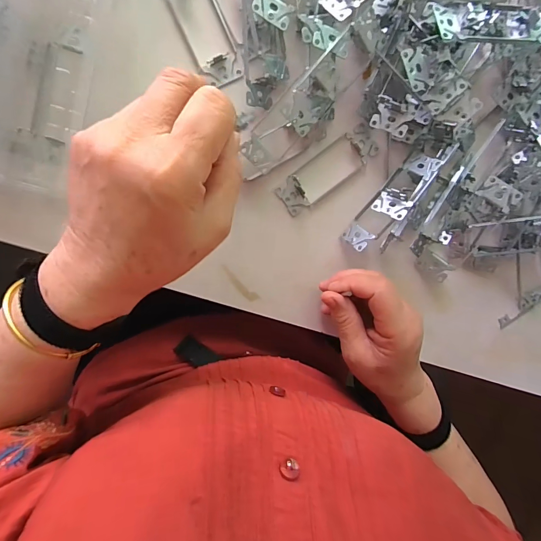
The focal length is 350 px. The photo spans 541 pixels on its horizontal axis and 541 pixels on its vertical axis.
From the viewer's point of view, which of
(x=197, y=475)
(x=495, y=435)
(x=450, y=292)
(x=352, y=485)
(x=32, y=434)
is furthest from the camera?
(x=495, y=435)

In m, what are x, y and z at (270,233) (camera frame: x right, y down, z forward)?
(0.000, -0.037, 0.344)

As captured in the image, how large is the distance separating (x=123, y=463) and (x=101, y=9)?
32.1 centimetres

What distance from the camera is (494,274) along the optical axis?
35.8 centimetres

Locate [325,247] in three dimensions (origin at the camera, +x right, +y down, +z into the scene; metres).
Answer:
(0.056, -0.024, 0.350)

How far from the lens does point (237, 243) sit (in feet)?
1.130

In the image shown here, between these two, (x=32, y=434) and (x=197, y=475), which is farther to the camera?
(x=32, y=434)

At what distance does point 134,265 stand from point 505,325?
38.2cm

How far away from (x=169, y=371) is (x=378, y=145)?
1.021 ft

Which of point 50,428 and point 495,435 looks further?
point 495,435

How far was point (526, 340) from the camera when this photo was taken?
1.240 ft

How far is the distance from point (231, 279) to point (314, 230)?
0.319 feet

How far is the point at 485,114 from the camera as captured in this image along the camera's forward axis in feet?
1.095

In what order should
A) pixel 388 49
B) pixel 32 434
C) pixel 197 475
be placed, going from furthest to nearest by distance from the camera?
pixel 388 49, pixel 32 434, pixel 197 475

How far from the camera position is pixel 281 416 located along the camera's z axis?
24.3cm

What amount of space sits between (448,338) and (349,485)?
8.84 inches

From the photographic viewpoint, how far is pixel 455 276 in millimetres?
359

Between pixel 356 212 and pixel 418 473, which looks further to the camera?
pixel 356 212

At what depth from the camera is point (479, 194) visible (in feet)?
1.066

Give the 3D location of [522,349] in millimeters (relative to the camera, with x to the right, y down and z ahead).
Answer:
(276, 87, 379)

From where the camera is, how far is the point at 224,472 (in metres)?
0.202

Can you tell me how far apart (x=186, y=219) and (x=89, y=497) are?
0.159 meters

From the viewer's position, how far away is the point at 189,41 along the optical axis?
1.014 feet
